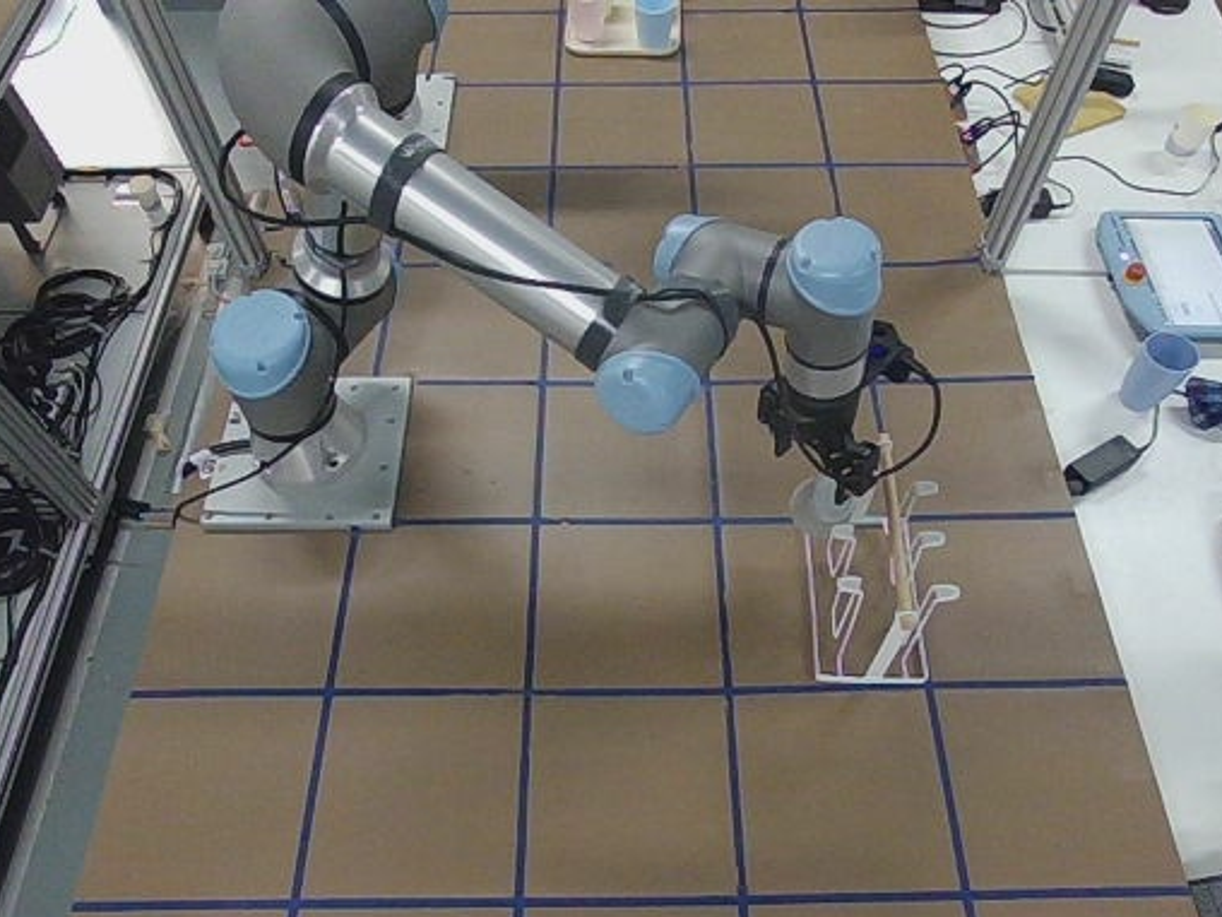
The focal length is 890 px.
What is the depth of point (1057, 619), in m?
1.097
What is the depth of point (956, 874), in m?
0.953
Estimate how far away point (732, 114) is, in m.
1.615
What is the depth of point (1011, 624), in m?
1.093
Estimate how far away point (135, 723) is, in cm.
104.0
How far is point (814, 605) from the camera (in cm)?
110.6
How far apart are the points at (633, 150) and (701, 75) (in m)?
0.246
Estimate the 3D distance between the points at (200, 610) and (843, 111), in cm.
136.9
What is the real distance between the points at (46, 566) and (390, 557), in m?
1.190
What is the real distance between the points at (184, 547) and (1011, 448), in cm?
112.1
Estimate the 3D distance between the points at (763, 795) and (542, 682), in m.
0.289
